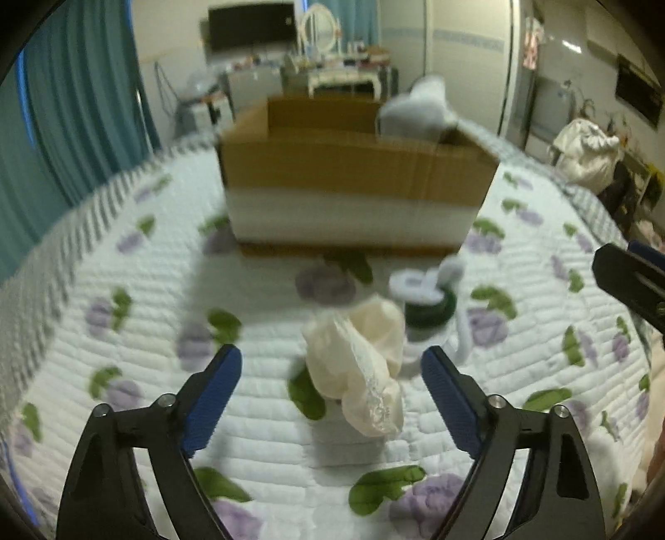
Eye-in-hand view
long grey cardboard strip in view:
no
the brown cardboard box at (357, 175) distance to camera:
0.163 meters
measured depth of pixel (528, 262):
0.218 meters
